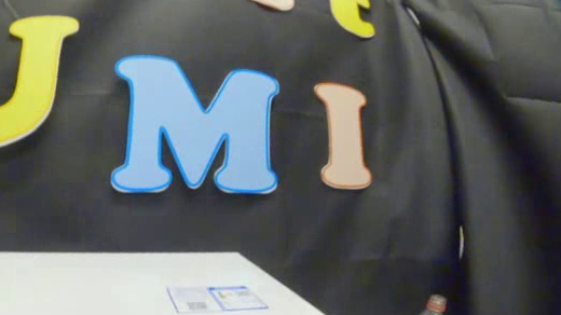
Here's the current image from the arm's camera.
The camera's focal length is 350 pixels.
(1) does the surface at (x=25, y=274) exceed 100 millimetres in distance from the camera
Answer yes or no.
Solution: yes
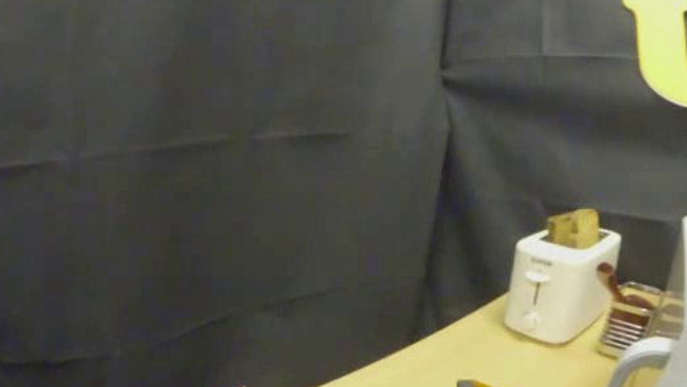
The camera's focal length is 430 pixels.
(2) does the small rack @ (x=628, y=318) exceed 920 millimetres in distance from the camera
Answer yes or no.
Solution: no
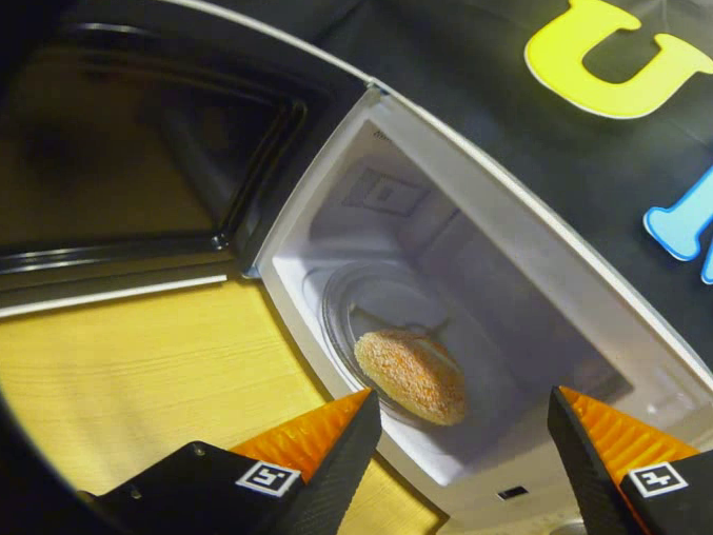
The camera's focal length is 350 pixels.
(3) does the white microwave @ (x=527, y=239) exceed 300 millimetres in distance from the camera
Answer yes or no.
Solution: no
